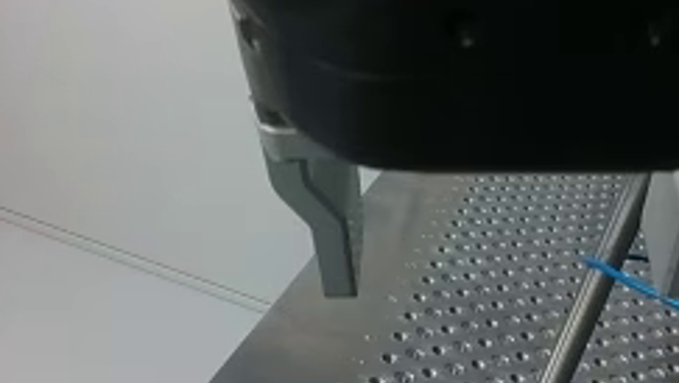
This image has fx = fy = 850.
**Question:** For this image, is point <319, 317> less than 60 cm away from the camera? True or false?
**Answer:** True.

**Question:** Please report the distance between the lens and the upright post seen at <571, 348>. Give it in centimetres. No need to be exact. Digits only.
**Answer:** 32

**Question:** Which of these is closer to the viewer: point <210, 219> or point <364, 331>?
**Answer:** point <364, 331>

**Question:** What's the camera's distance to point <127, 289> in centimetres? No need to be exact. Digits only.
**Answer:** 155

**Question:** In this picture, how far from the camera is point <526, 300> in centimetres? No need to be exact. Digits only.
**Answer:** 46

